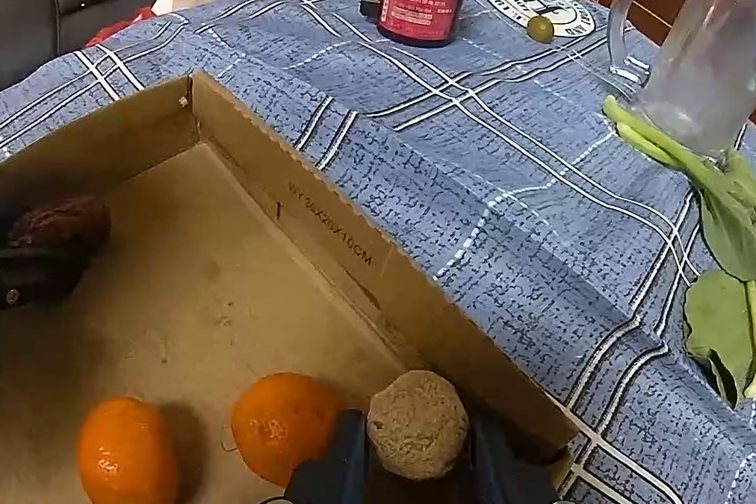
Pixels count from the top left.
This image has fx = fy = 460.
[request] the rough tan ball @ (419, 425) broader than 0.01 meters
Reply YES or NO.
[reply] YES
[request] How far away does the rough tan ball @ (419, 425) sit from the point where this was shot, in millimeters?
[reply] 113 millimeters
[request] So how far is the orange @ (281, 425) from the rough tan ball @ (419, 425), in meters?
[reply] 0.035 meters
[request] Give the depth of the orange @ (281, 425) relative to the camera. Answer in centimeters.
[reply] 10.8 centimeters
